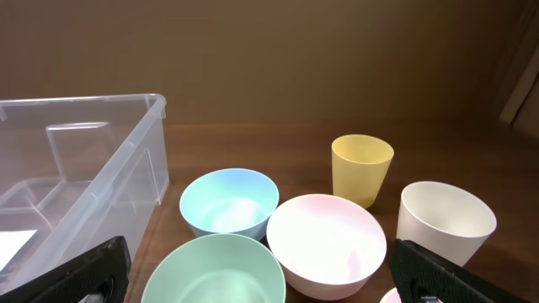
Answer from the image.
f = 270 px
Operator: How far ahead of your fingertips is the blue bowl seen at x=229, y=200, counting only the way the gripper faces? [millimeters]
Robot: 253mm
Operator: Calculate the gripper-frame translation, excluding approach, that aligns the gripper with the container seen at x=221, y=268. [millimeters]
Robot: 48mm left and 162mm down
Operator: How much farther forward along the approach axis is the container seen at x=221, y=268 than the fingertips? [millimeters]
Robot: 137mm
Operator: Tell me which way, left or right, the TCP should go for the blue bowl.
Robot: left
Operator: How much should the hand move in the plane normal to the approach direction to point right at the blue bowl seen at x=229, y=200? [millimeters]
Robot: 55mm left and 156mm down
